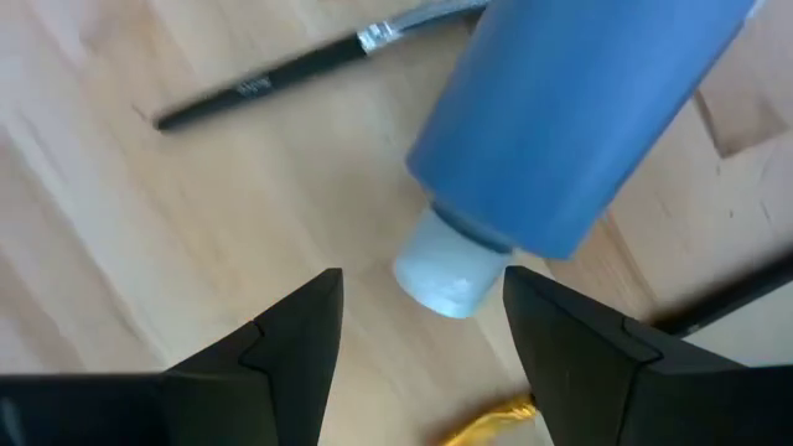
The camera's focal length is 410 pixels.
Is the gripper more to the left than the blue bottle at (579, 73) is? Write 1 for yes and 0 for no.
1
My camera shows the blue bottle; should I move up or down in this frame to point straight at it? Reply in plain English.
To point straight at the blue bottle, the robot's hand shifts in its camera picture up.
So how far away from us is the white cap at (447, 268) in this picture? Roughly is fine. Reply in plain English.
Along the camera's viewing axis, the white cap at (447, 268) is 11 cm out.
